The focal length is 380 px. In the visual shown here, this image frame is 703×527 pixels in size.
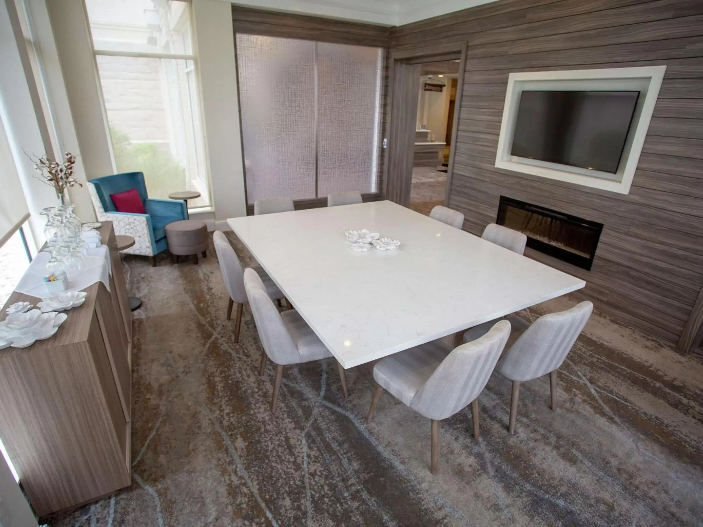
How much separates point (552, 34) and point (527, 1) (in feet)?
1.54

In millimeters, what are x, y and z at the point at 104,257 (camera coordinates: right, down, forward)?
(-1436, -36, 2229)

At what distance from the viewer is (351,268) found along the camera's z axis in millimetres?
2262

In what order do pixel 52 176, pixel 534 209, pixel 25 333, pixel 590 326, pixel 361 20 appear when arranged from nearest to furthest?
pixel 25 333 < pixel 52 176 < pixel 590 326 < pixel 534 209 < pixel 361 20

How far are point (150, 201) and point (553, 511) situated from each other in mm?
4543

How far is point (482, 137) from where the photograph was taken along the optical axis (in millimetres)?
4360

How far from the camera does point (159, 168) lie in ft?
16.4

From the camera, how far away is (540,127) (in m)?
3.71

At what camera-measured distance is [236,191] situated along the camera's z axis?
17.1 ft

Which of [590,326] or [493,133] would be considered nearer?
[590,326]

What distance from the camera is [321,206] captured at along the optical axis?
6.11 meters

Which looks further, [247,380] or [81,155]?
[81,155]

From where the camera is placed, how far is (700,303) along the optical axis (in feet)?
8.92

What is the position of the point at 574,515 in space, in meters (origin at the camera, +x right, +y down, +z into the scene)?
(1.00, 1.13, 1.69)

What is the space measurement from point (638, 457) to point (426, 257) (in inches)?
61.0

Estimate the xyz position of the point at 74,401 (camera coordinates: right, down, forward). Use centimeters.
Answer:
(-109, 54, 151)

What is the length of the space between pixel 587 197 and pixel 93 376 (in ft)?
12.4

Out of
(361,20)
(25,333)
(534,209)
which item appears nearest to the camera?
(25,333)

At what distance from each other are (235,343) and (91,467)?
126cm

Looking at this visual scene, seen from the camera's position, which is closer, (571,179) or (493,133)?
(571,179)

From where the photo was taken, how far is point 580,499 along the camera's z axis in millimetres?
1759

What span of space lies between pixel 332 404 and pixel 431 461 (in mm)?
660

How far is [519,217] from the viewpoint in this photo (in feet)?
13.4
